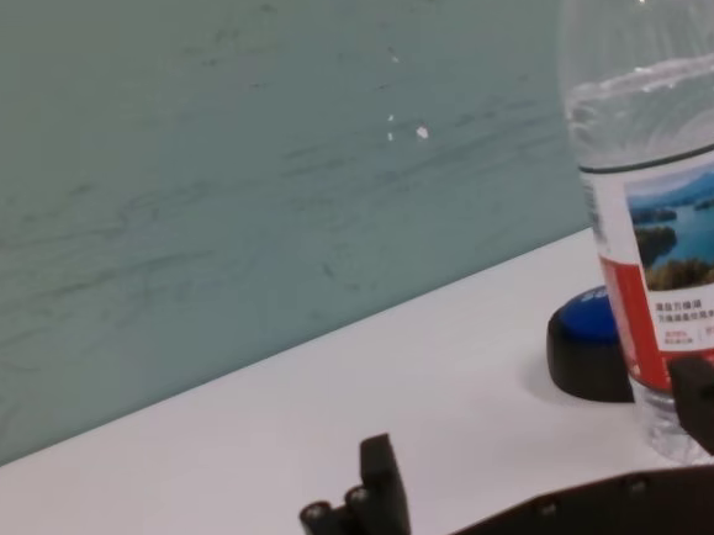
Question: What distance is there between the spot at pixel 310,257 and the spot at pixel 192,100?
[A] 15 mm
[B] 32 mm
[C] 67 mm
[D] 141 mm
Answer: [D] 141 mm

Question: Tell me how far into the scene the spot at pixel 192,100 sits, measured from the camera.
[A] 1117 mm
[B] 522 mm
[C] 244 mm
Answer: [B] 522 mm

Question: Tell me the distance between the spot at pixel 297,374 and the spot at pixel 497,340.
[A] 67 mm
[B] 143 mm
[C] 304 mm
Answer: [B] 143 mm

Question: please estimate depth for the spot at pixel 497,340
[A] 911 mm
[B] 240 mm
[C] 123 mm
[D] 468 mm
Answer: [D] 468 mm

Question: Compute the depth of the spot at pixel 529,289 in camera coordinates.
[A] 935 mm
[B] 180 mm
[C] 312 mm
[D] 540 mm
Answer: [D] 540 mm

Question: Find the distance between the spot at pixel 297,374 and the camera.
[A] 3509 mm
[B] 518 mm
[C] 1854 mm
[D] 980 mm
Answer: [B] 518 mm

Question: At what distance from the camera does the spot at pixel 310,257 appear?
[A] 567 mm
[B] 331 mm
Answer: [A] 567 mm

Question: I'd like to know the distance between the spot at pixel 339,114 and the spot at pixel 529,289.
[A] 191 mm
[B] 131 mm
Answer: [A] 191 mm

